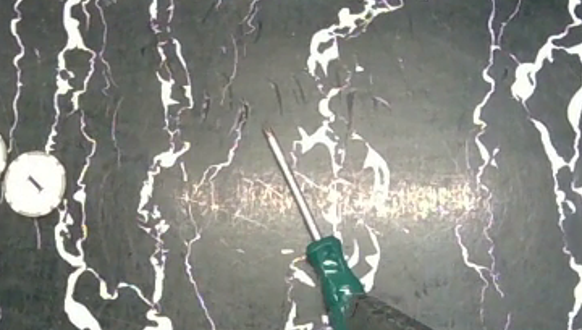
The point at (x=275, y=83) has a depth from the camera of 0.409 m.
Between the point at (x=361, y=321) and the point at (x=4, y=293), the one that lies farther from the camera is the point at (x=4, y=293).
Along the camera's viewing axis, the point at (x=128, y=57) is 0.416 m out.
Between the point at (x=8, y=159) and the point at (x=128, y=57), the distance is 0.096 m.
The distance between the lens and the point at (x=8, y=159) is 0.406 m.
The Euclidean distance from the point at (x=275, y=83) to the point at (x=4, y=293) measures 0.201 m.
